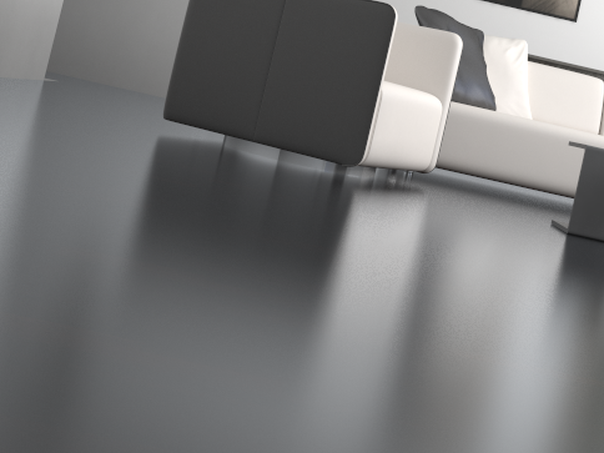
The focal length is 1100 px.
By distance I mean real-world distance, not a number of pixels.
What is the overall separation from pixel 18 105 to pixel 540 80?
9.50 ft

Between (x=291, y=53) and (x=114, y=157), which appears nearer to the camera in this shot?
(x=114, y=157)

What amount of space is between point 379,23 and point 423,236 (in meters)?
1.43

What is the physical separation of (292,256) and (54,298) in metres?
0.72

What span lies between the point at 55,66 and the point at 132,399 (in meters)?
7.09

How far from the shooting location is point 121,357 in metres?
1.13

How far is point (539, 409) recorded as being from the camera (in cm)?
126

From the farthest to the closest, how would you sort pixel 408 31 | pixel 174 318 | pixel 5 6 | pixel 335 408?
pixel 5 6 > pixel 408 31 > pixel 174 318 > pixel 335 408

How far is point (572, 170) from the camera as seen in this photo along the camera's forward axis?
524cm

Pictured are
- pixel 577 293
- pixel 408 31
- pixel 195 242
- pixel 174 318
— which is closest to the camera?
pixel 174 318

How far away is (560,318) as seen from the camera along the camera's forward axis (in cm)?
193

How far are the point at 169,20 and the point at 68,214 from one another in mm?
5992

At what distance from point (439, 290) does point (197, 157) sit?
1726mm

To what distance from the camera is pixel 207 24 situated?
14.0 ft

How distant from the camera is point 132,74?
777 cm

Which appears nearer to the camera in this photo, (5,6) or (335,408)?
(335,408)

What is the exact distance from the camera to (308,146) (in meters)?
4.08

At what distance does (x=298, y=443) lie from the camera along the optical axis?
0.98 m

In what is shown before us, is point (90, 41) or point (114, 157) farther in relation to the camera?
point (90, 41)

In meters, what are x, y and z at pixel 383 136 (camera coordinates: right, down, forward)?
(0.30, -0.33, 4.09)

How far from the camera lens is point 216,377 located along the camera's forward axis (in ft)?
3.70

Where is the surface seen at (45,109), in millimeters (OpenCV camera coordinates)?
(-947, -441, 4196)

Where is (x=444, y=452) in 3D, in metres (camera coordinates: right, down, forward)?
(0.13, 0.20, 1.04)
